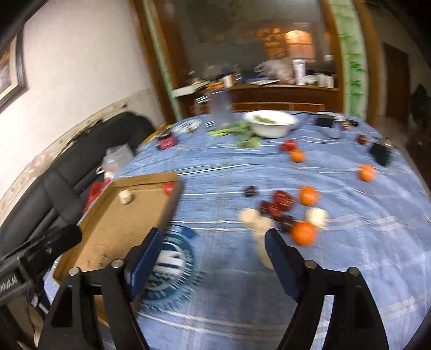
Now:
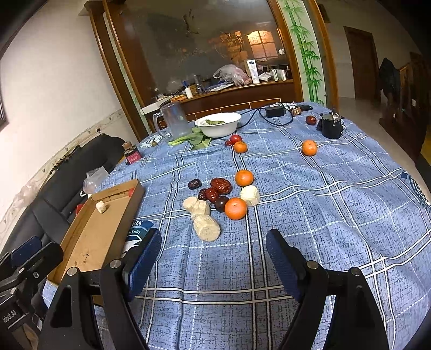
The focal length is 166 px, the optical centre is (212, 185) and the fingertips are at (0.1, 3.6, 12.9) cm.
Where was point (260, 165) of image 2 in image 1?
[320, 182]
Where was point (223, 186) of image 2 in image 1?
[288, 202]
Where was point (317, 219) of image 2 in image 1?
[376, 256]
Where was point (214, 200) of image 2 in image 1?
[278, 218]
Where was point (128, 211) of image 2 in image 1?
[164, 211]
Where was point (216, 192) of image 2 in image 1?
[278, 207]
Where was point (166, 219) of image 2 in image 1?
[216, 230]
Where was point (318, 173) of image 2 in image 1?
[377, 205]
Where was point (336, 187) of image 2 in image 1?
[389, 223]
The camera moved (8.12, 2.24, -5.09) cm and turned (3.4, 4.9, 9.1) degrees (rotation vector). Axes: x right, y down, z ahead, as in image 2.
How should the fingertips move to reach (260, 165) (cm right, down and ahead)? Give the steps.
Same point in image 1: (320, 182)
Lens distortion: too large to triangulate
Estimated depth ≈ 32.7 cm
Right of the camera ≈ 9.7 cm
Down from the camera ≈ -4.2 cm
Offset = (right, down, depth) - fingertips = (9.7, -4.2, 32.7) - (0.1, 3.6, 12.9) = (9.6, -7.8, 19.8) cm
If I closed now, would that point be between the fingertips? no
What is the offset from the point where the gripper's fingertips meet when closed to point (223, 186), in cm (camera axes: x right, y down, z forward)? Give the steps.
Same point in image 1: (288, 202)
Lens distortion: too large to triangulate
Estimated depth ≈ 29.2 cm
Right of the camera ≈ 1.8 cm
Down from the camera ≈ 0.0 cm
Offset = (right, down, depth) - fingertips = (1.8, 0.0, 29.2) - (0.1, 3.6, 12.9) = (1.7, -3.6, 16.3) cm
If I closed now, would that point be between the fingertips? no
